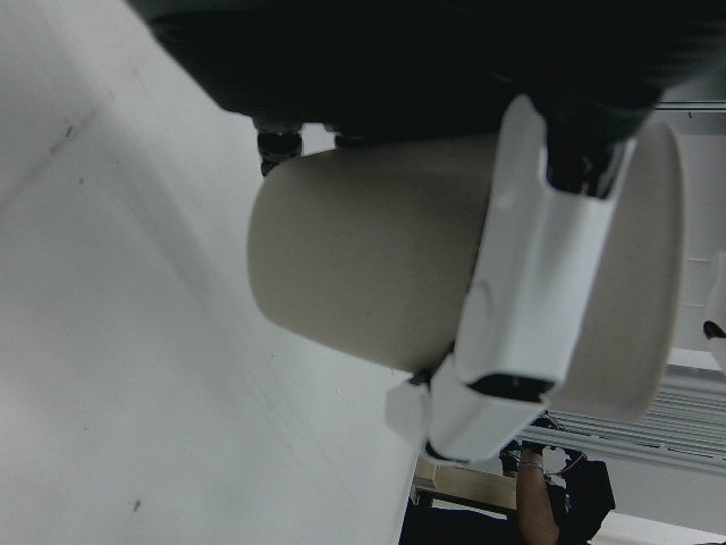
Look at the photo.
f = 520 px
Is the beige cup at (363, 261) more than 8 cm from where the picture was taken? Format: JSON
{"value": true}
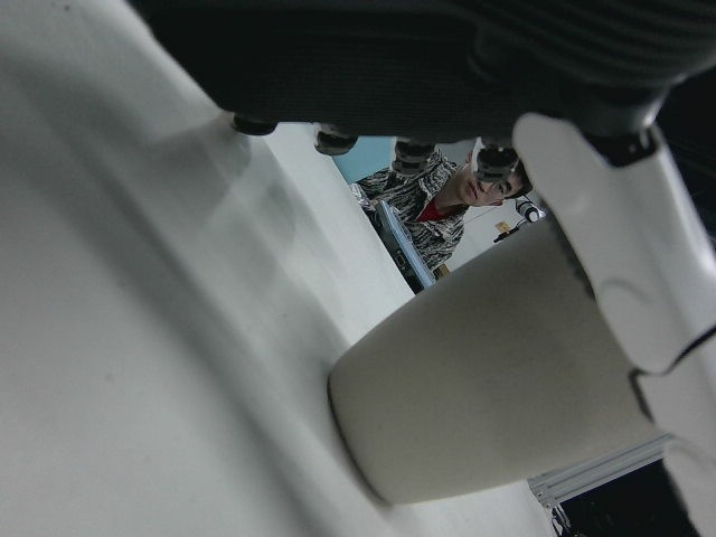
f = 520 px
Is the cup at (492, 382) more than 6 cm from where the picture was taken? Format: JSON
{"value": true}
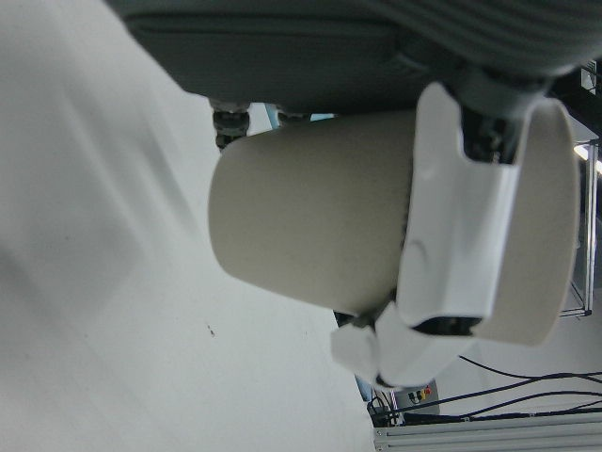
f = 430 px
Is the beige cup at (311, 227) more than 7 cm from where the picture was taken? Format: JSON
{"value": true}
